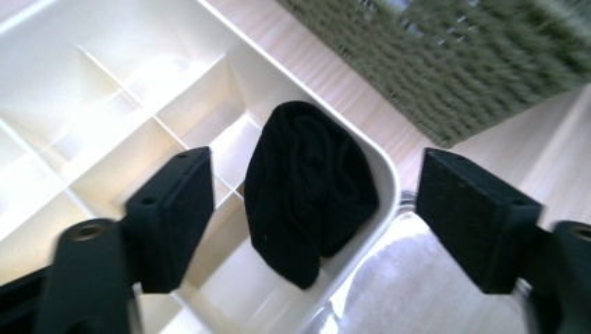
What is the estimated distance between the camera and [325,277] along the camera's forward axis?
0.141m

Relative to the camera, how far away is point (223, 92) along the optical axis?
8.54 inches

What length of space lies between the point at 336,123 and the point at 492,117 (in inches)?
4.29

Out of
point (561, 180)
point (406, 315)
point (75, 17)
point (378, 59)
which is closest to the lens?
point (75, 17)

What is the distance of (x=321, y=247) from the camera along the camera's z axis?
0.141m

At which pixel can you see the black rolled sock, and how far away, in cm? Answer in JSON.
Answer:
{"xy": [307, 188], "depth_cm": 13.7}

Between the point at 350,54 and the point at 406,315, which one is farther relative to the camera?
the point at 350,54

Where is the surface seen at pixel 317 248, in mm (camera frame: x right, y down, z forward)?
(10, 37, 139)

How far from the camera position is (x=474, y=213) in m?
0.078

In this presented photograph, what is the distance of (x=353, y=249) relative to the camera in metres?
0.139

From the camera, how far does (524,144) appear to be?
0.249 metres

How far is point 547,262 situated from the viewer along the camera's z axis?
6.5 cm

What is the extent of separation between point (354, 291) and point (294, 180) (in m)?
0.107

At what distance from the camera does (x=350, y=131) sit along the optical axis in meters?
0.149

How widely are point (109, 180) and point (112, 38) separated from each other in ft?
0.294

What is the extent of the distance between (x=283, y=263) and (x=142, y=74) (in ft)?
0.587

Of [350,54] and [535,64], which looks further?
[350,54]

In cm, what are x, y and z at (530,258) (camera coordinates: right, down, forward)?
(5.5, 2.1, 7.0)

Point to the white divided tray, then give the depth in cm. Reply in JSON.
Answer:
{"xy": [91, 89], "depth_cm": 20.4}
